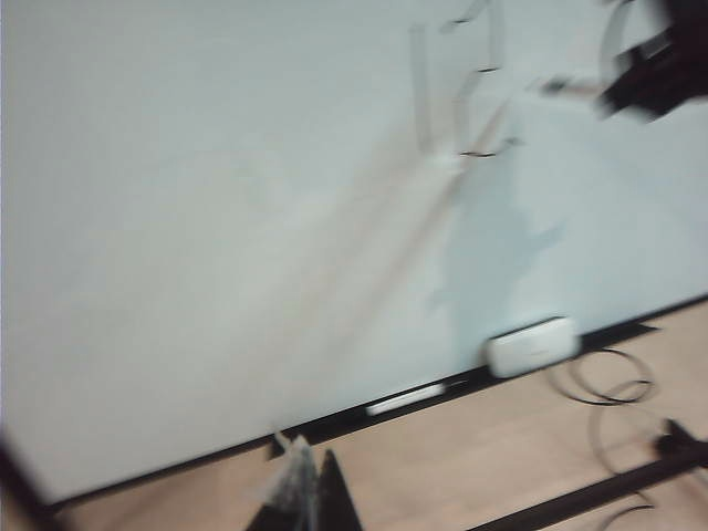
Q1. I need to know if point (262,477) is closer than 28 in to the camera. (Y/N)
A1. N

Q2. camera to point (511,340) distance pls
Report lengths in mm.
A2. 709 mm

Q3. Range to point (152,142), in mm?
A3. 525 mm

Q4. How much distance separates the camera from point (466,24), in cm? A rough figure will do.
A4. 55 cm

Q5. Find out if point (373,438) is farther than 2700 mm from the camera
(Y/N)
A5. N

